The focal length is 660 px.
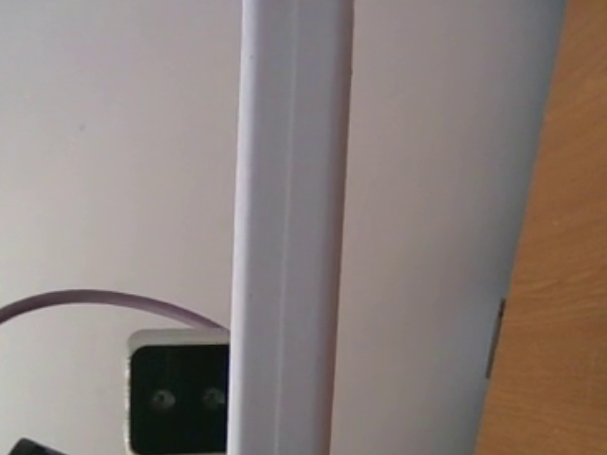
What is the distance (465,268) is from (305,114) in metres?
0.671

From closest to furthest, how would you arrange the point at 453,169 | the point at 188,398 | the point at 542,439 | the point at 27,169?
the point at 188,398 → the point at 542,439 → the point at 27,169 → the point at 453,169

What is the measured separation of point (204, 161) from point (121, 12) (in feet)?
0.605

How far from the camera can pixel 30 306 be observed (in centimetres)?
64.8

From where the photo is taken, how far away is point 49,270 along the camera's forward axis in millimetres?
663

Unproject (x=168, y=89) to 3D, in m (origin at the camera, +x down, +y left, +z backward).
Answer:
(-0.146, 0.146, -0.710)

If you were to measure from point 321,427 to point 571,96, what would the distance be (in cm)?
62.1

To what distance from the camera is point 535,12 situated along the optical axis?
77.9 centimetres

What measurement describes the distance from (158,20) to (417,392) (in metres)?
0.486

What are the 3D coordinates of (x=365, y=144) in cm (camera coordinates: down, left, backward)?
(-8.8, -6.6, -73.0)

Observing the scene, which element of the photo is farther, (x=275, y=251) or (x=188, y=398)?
(x=188, y=398)

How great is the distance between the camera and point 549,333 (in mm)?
541

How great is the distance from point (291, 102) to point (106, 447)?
0.641 meters

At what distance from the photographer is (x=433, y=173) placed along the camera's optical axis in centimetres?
73.4

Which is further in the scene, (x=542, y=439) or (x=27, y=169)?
(x=27, y=169)

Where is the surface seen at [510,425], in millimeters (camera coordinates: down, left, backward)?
(171, -179, -558)

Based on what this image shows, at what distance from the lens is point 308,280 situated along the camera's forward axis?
2.99 inches

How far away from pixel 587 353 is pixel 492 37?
1.378 ft

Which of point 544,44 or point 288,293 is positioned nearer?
point 288,293

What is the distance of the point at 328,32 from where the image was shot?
7.5 cm

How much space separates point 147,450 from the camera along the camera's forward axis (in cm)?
21.5

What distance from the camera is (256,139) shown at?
7.6 centimetres

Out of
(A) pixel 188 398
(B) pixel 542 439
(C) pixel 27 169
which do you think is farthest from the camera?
(C) pixel 27 169
